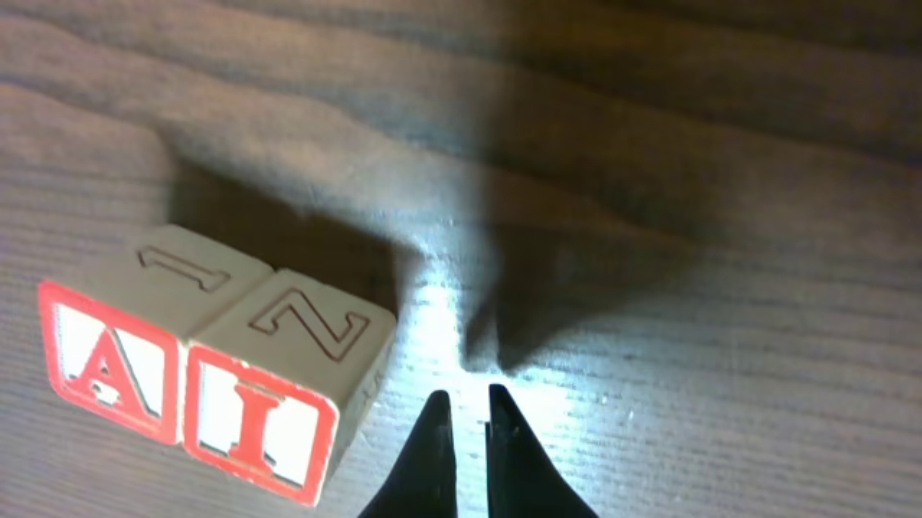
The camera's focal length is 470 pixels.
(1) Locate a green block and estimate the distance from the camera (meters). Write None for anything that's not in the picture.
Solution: None
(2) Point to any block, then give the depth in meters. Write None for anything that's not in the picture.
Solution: (110, 359), 0.09 meters
